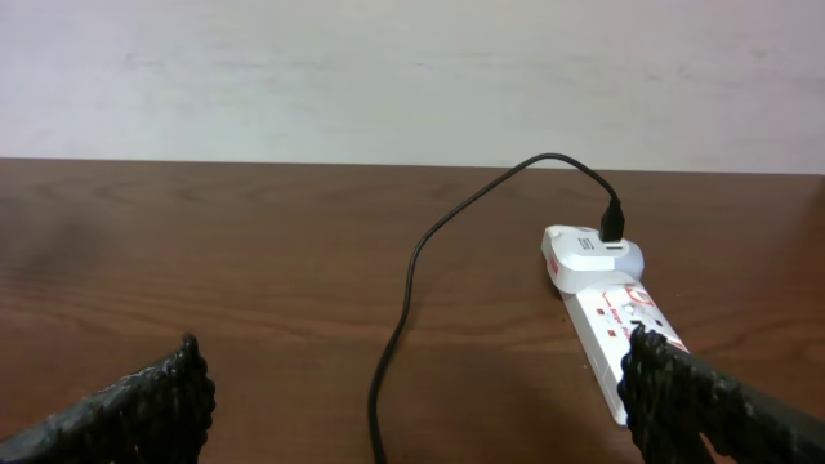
> how much left or right till im lined up with the black plug located at (611, 230)
I need it in centimeters. Tell me briefly.
16.1 centimeters to the right, approximately.
> Does the TCP fall short of the black plug located at (611, 230) after 10 centimeters along its heading?
Yep
